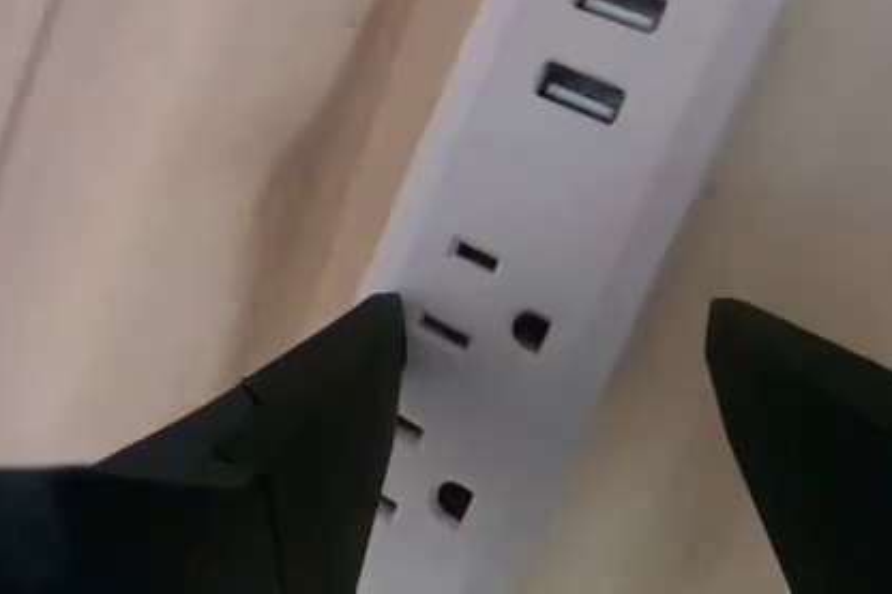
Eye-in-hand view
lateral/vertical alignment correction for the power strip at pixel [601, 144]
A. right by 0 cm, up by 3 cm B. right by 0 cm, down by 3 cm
A.

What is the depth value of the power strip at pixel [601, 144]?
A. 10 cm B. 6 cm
A.

